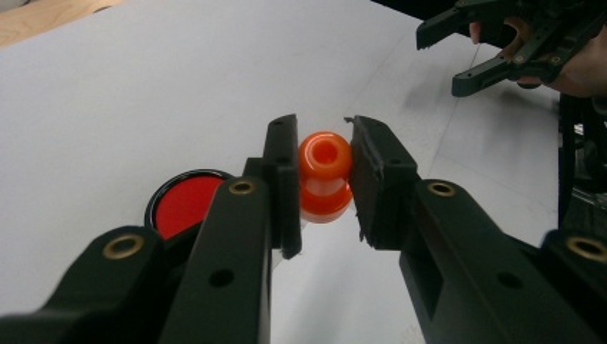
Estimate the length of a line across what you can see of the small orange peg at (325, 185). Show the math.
True size ≈ 3.5 cm
Endpoints: (325, 132), (325, 222)
Size in the image = 222 − 132 = 90 px
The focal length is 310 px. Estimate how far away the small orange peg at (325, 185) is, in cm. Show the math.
Distance from the camera = focal length × true size / size in the image = 310 × 3.5 / 90 = 12.1 cm
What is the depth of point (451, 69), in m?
0.372
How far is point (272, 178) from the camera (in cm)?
8.4
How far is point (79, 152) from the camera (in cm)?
22.8
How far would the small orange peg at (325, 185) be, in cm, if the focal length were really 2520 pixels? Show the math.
Distance from the camera = focal length × true size / size in the image = 2520 × 3.5 / 90 = 98.0 cm
